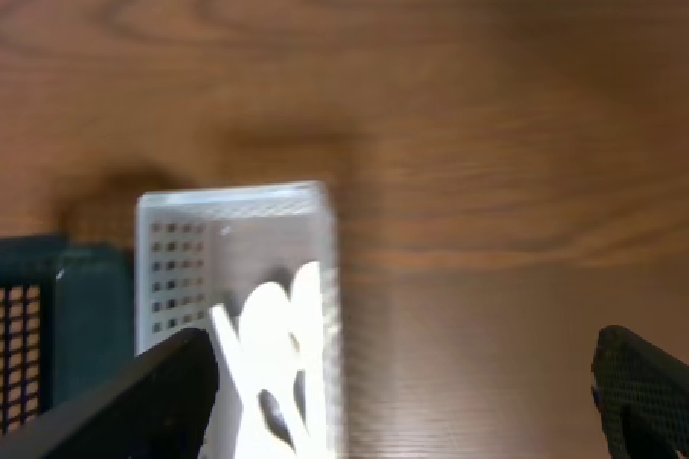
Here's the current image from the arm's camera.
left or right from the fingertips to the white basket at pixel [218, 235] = left
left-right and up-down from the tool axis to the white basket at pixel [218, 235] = left by 15 centimeters; down by 13 centimeters
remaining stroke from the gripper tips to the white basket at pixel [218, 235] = 28 centimeters
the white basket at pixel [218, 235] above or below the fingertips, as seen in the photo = above
